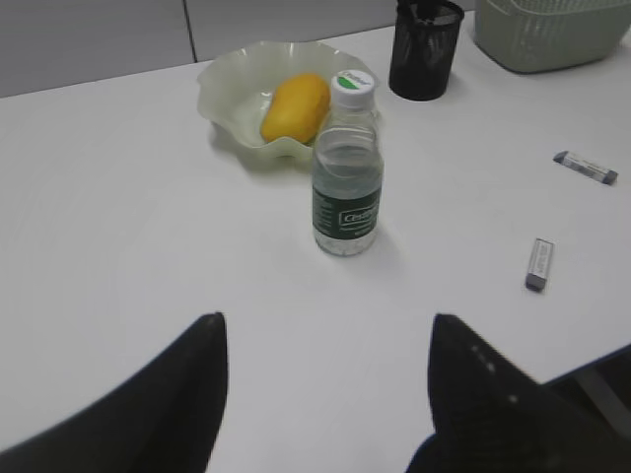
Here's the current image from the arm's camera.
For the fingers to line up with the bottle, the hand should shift 2.0 centimeters to the right.
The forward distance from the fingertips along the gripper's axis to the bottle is 26.2 centimeters.
